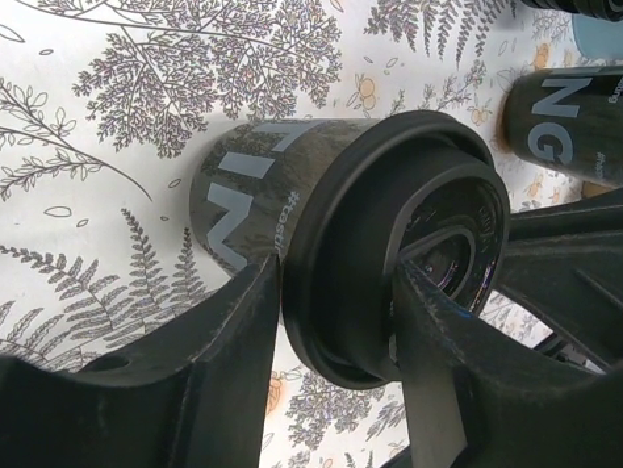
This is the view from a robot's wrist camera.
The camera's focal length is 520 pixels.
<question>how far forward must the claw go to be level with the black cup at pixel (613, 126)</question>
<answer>14.6 centimeters.</answer>
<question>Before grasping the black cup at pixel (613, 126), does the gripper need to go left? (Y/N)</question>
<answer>N.</answer>
